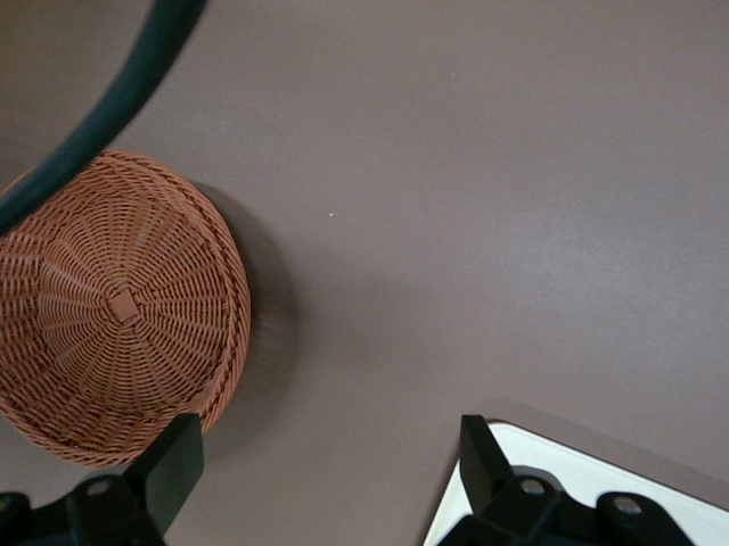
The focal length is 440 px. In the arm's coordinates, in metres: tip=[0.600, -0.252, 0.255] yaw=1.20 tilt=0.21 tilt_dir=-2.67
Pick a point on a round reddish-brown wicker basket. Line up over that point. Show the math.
Round reddish-brown wicker basket: at (125, 298)
Spot straight below the gripper: (396, 328)
Gap right in the picture ~ -0.268 m
Gap up in the picture ~ 0.029 m
Picture right, in the arm's axes = (cos(yaw), sin(yaw)) = (cos(1.20), sin(1.20)) = (0.362, 0.932)
Picture up, in the arm's axes = (-sin(yaw), cos(yaw)) = (-0.932, 0.362)
Move = gap right * picture right + gap up * picture up = -0.268 * (0.362, 0.932) + 0.029 * (-0.932, 0.362) = (-0.124, -0.239) m
Target = tip + move = (0.600, -0.252) + (-0.124, -0.239) = (0.476, -0.491) m
Length of the move = sqrt((-0.124)**2 + (-0.239)**2) = 0.269 m
Already lined up (within 0.02 m)? 0.269 >= 0.02, so no
